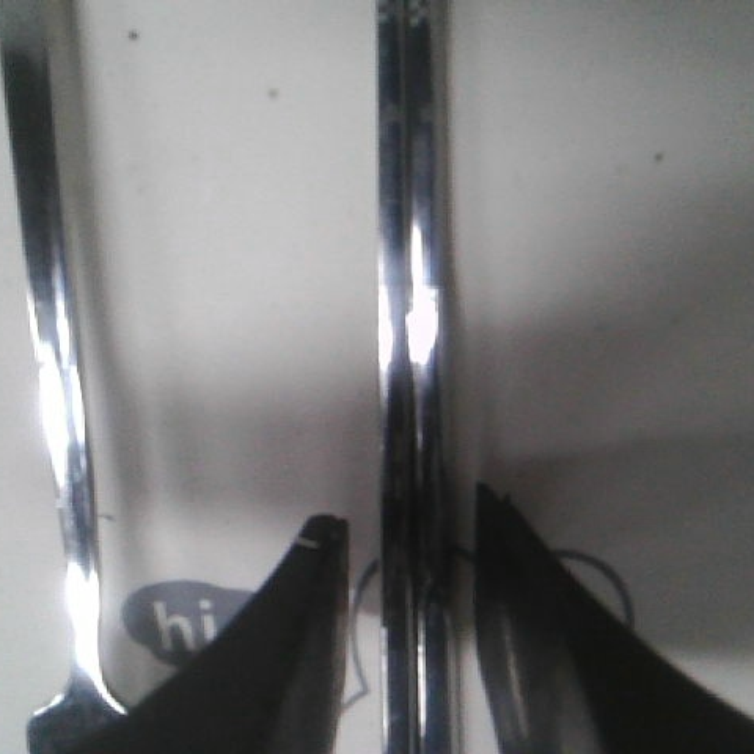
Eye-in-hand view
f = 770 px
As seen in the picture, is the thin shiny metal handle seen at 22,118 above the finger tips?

yes

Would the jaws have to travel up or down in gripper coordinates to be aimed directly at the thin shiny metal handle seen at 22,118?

up

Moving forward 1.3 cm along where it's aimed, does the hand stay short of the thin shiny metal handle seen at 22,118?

yes

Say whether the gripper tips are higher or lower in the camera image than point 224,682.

higher

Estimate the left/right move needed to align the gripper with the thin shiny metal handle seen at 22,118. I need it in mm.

left by 60 mm

